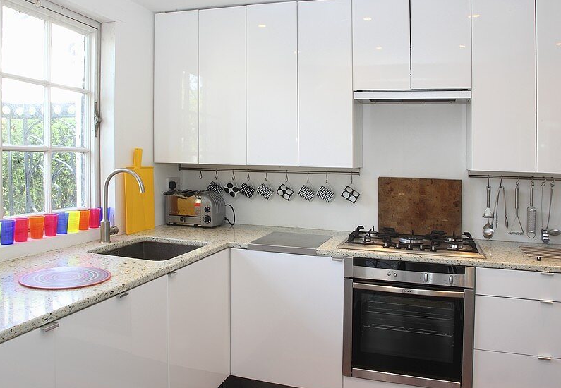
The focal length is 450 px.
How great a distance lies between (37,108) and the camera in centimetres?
238

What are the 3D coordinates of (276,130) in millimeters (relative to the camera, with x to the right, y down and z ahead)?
(-19, -393, 2780)

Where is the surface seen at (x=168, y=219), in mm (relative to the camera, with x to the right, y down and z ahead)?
(-777, 178, 3200)

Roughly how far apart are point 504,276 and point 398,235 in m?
0.72

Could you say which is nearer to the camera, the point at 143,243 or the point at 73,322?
the point at 73,322

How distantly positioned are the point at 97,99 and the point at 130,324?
151 cm

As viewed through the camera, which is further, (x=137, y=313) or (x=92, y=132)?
(x=92, y=132)

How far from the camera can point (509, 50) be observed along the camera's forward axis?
2354 millimetres

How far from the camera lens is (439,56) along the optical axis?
2.46m

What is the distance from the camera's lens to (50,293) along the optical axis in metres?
1.65

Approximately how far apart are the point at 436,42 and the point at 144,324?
6.76 ft

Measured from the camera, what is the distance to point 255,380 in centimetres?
264

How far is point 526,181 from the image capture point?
8.71ft

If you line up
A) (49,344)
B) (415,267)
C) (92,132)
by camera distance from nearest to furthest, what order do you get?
(49,344)
(415,267)
(92,132)

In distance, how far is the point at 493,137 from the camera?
94.5 inches

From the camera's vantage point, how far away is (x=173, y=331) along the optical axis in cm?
210

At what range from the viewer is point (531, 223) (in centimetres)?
262

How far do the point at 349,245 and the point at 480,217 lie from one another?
0.90 metres

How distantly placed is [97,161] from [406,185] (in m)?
1.90

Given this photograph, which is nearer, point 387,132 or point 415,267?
point 415,267

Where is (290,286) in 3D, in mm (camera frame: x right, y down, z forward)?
(57, 504, 2484)

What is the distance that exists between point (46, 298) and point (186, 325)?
76 centimetres

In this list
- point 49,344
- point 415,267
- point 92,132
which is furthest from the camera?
point 92,132
